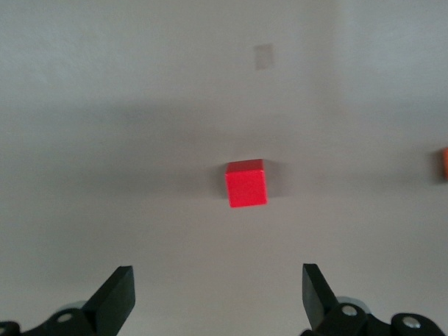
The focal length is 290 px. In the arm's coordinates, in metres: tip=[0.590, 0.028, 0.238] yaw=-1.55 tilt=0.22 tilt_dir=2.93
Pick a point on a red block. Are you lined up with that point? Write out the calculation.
Red block: at (246, 183)
Spot straight below the gripper: (238, 155)
Gap right in the picture: about 0.011 m
Gap up in the picture: about -0.023 m
Picture right, in the arm's axes = (cos(yaw), sin(yaw)) = (cos(-1.55), sin(-1.55)) = (0.021, -1.000)
Picture up, in the arm's axes = (-sin(yaw), cos(yaw)) = (1.000, 0.021)
Move = gap right * picture right + gap up * picture up = 0.011 * (0.021, -1.000) + (-0.023) * (1.000, 0.021) = (-0.023, -0.011) m
Target = tip + move = (0.590, 0.028) + (-0.023, -0.011) = (0.567, 0.017) m
Distance to move = sqrt((-0.023)^2 + (-0.011)^2) = 0.025 m
Lined up (within 0.02 m)? 0.025 >= 0.02, so no
